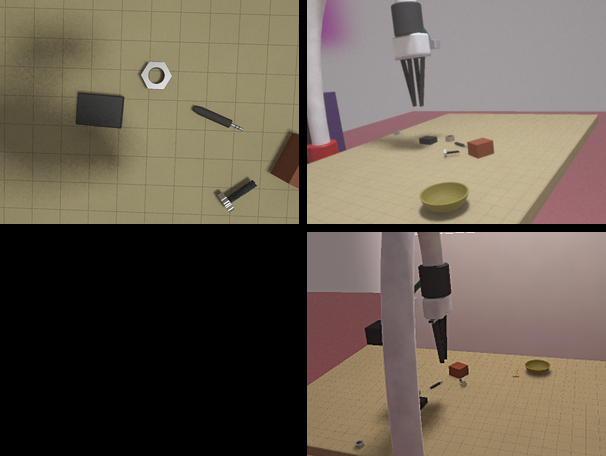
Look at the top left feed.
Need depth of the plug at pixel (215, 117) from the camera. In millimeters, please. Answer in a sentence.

The range from the camera to the plug at pixel (215, 117) is 256 mm.

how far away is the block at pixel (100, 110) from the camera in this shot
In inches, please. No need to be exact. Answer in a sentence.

The range from the camera to the block at pixel (100, 110) is 10 in.

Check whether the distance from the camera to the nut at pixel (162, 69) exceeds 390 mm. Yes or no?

no

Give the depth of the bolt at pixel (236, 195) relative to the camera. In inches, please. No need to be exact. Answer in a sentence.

The bolt at pixel (236, 195) appears at a camera distance of 10 in.

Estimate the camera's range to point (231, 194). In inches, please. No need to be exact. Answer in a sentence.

Along the camera's viewing axis, point (231, 194) is 11 in out.

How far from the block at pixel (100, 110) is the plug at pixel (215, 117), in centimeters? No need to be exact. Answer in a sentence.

The distance of the plug at pixel (215, 117) from the block at pixel (100, 110) is about 11 cm.

